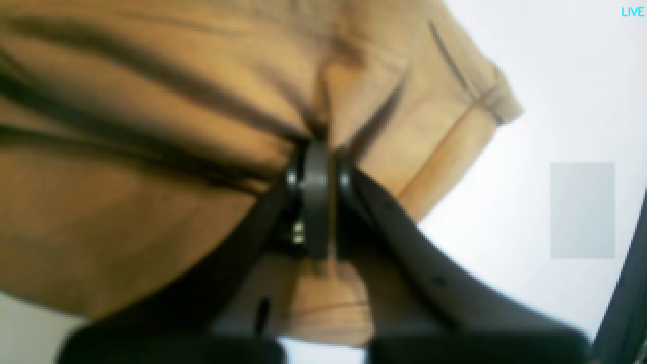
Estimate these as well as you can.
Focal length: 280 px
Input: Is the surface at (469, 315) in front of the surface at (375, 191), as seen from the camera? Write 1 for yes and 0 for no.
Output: 1
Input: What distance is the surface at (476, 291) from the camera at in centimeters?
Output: Its depth is about 5.4 cm.
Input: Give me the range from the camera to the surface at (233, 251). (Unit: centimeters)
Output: Somewhere near 6.5 cm.
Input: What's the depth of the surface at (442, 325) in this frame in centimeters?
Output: About 5.0 cm.
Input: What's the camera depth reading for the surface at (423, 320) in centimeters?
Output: Maybe 5.5 cm.
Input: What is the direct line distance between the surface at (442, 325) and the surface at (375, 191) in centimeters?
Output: The distance is about 4.4 cm.
